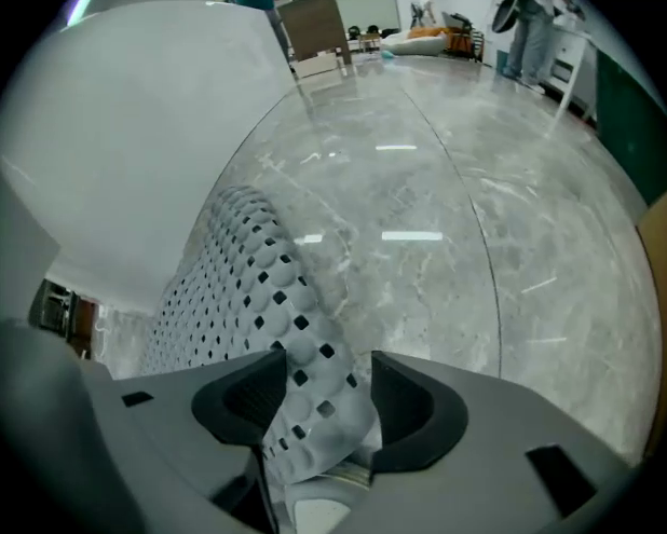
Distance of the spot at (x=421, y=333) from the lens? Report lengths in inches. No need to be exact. 5 in
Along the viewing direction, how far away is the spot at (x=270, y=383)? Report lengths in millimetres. 71 mm
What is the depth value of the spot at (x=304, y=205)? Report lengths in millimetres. 224 mm
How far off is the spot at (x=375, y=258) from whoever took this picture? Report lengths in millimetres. 169 mm
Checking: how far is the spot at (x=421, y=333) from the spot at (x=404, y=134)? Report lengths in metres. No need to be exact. 0.32 m
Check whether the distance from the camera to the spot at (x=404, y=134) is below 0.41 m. yep
